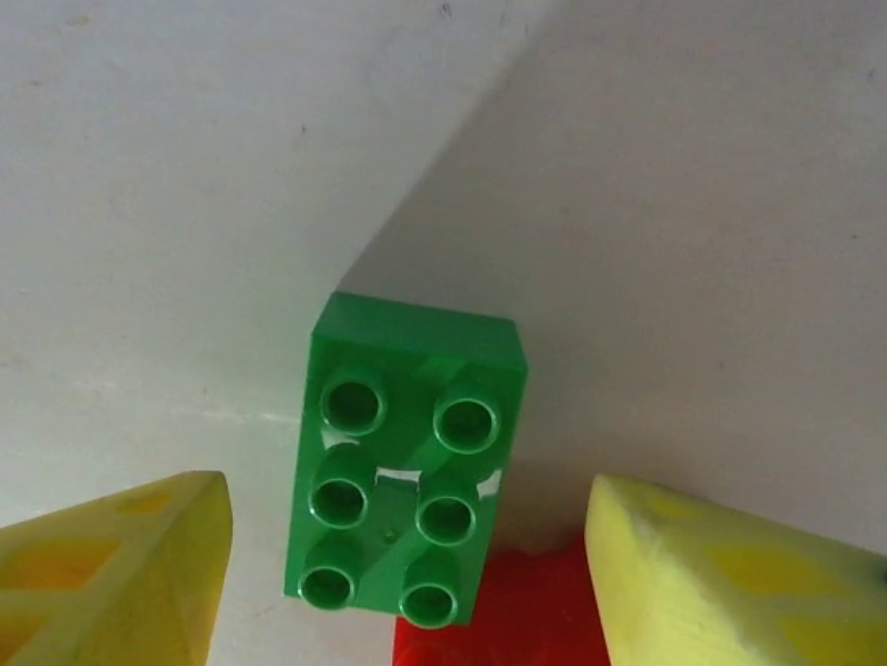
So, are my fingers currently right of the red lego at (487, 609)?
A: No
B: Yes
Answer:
A
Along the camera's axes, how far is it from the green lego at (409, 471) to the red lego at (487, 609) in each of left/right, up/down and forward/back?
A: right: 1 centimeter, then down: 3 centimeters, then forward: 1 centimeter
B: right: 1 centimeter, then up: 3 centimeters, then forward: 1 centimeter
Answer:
A
